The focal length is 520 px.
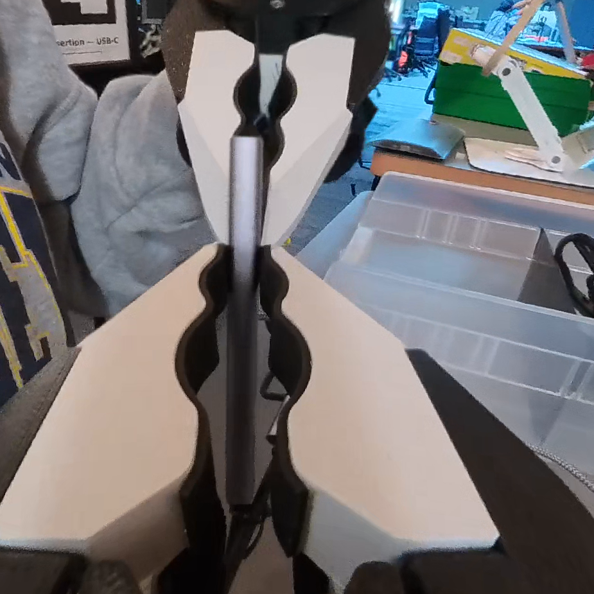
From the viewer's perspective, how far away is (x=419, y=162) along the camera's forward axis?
72.9 cm

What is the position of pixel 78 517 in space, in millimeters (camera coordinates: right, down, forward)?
(-29, 28, 64)

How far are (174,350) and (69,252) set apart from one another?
0.32 meters

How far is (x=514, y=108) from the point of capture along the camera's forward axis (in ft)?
3.50

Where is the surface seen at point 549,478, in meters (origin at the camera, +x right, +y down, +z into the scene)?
(0.035, 0.025, 0.076)

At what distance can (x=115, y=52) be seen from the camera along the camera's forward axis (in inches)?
39.63

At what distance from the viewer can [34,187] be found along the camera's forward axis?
0.34 m

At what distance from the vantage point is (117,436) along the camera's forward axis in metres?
0.08

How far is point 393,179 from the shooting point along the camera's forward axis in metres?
0.47

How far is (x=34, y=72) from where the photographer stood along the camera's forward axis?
31.6cm

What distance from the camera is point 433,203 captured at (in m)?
0.47

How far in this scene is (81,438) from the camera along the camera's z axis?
0.07m

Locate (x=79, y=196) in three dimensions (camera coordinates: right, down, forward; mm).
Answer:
(-157, -73, 356)
